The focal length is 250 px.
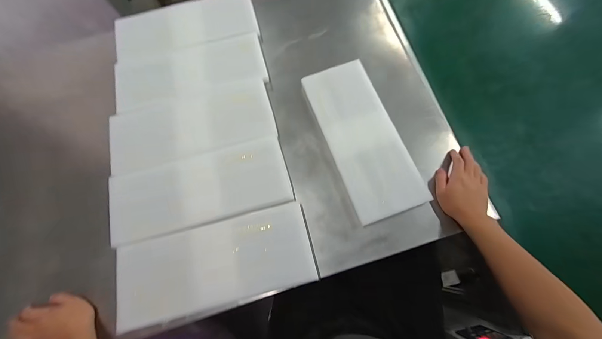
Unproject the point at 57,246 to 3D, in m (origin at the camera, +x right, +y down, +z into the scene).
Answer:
(-0.573, 0.181, 0.597)

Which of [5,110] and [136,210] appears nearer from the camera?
[136,210]

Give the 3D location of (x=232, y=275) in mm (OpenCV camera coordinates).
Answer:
(-139, 216, 516)

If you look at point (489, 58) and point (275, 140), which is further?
point (489, 58)

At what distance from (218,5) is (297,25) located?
8.75 inches

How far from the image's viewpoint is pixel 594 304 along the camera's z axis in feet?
2.066

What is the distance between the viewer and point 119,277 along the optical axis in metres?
0.501

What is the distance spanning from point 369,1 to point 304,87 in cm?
37.9

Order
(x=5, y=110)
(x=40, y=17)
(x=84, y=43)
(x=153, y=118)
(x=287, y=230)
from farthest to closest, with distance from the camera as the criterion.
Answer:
1. (x=84, y=43)
2. (x=40, y=17)
3. (x=5, y=110)
4. (x=153, y=118)
5. (x=287, y=230)

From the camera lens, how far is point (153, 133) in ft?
1.895

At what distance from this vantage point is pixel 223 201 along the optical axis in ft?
1.843

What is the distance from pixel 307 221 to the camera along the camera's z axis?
556 mm

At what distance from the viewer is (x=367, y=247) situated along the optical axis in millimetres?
523

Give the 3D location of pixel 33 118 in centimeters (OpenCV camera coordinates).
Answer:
(-73.9, -14.0, 70.4)

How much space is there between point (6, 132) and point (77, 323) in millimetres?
556

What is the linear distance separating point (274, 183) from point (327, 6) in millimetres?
576

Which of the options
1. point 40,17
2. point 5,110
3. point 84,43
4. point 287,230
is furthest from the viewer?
point 84,43

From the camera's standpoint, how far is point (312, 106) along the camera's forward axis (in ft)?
2.055

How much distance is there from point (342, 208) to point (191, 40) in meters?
0.592

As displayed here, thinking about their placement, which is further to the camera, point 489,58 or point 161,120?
point 489,58

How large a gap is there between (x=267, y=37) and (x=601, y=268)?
3.306ft

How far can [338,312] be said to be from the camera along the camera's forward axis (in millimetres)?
572

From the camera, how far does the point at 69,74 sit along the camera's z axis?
831 millimetres
